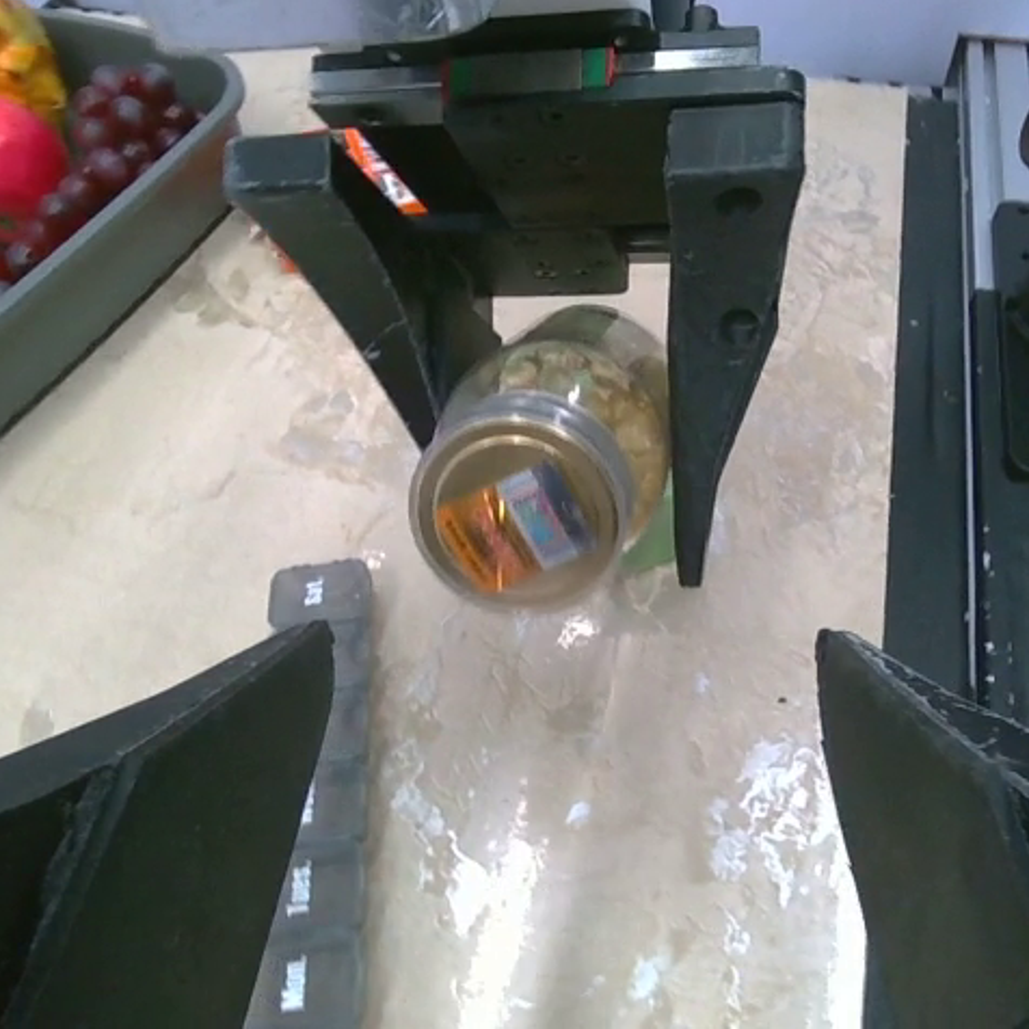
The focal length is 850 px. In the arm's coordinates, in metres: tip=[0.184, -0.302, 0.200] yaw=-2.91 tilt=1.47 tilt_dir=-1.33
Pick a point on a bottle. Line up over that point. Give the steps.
Bottle: at (541, 478)
Going straight down, the gripper lands at: (629, 891)
Gap right in the image ≈ -0.003 m
Gap up in the image ≈ 0.024 m
Image right, in the arm's axes = (cos(yaw), sin(yaw)) = (cos(-2.91), sin(-2.91)) = (-0.973, -0.230)
Image up, in the arm's axes = (-sin(yaw), cos(yaw)) = (0.230, -0.973)
Move = gap right × image right + gap up × image up = -0.003 × (-0.973, -0.230) + 0.024 × (0.230, -0.973) = (0.008, -0.023) m
New position = tip + move = (0.184, -0.302) + (0.008, -0.023) = (0.192, -0.325) m
Length of the move = √(0.008² + (-0.023)²) = 0.024 m
Lined up already (within 0.02 m)? 0.024 ≥ 0.02, so no
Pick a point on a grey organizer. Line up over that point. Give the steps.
Grey organizer: at (22, 346)
Going straight down, the gripper lands at: (629, 891)
Gap right in the image ≈ -0.288 m
Gap up in the image ≈ 0.237 m
Image right, in the arm's axes = (cos(yaw), sin(yaw)) = (cos(-2.91), sin(-2.91)) = (-0.973, -0.230)
Image up, in the arm's axes = (-sin(yaw), cos(yaw)) = (0.230, -0.973)
Move = gap right × image right + gap up × image up = -0.288 × (-0.973, -0.230) + 0.237 × (0.230, -0.973) = (0.335, -0.164) m
New position = tip + move = (0.184, -0.302) + (0.335, -0.164) = (0.519, -0.466) m
Length of the move = √(0.335² + (-0.164)²) = 0.373 m
Lined up already (within 0.02 m)? 0.373 ≥ 0.02, so no
